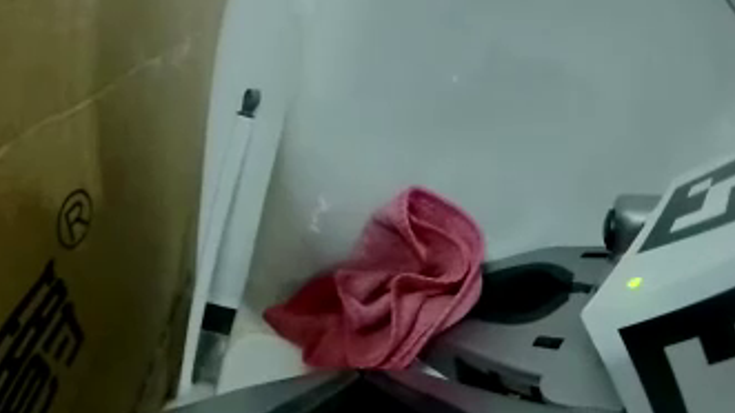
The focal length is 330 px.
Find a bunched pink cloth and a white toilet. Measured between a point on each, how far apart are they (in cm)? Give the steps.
Bunched pink cloth: pixel (387, 283), depth ≈ 16.0 cm
White toilet: pixel (534, 18), depth ≈ 12.0 cm
Offset across the image ≈ 13.0 cm
Depth offset = 16.0 - 12.0 = 4.0 cm
Distance = sqrt(offset across the image^2 + depth offset^2) = sqrt(13.0^2 + 4.0^2) = 13.6 cm
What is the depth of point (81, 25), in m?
0.110
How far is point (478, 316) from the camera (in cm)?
14.6
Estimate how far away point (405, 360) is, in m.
0.137
